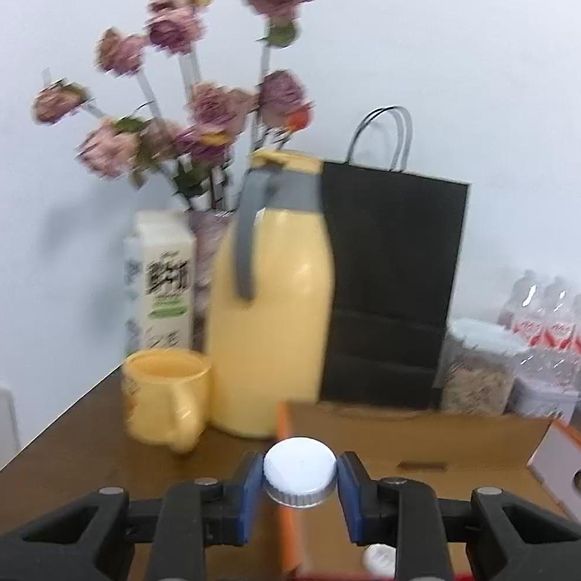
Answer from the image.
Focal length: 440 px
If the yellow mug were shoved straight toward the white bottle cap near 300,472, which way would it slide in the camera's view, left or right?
right
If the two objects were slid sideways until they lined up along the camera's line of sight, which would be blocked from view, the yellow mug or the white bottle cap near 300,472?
the yellow mug
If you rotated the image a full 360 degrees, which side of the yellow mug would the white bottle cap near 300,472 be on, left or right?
right
